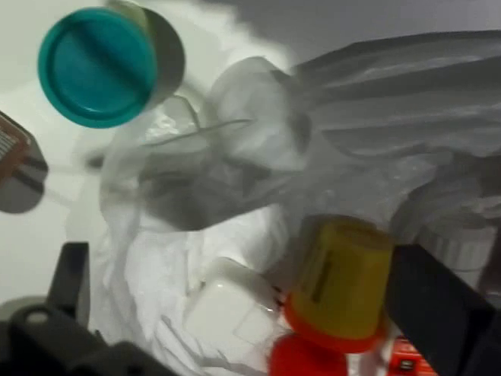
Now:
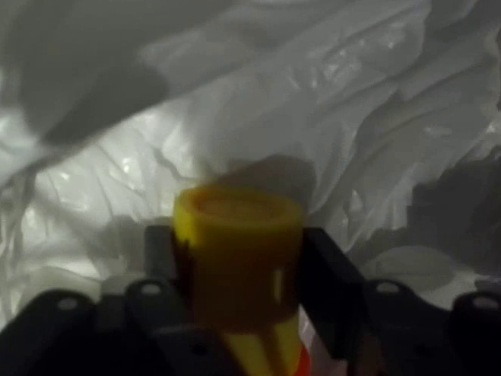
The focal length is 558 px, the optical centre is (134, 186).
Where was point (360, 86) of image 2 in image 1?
[406, 176]
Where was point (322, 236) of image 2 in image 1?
on the gripper
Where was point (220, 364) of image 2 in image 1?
on the gripper
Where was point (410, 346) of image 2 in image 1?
on the gripper
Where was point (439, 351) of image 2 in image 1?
on the gripper
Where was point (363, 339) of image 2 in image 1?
on the gripper
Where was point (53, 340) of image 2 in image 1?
on the gripper
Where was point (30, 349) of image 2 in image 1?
on the gripper
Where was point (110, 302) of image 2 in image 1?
on the gripper
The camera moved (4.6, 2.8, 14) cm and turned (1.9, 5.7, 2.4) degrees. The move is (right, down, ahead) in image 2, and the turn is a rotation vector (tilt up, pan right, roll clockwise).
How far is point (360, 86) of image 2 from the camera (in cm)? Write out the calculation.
In image 1: (406, 176)
Lens distortion: small
Corrected for the turn = (406, 176) rotated by (-1.9, -5.7, -2.4) degrees = (340, 185)
Disparity in y = 185 - 86 = 99 px
Pixels from centre = 185 - 186 = -1 px
Depth = (focal length × move down - pixels from centre × move ahead) / disparity = (558 × 2.8 - (-1) × 14) / 99 = (1562.4 - (-14)) / 99 = 1576.4 / 99 = 15.9 cm
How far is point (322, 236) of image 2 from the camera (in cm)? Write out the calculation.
In image 1: it moves with the camera, so can't triangulate
Estimated depth ≈ 15.7 cm
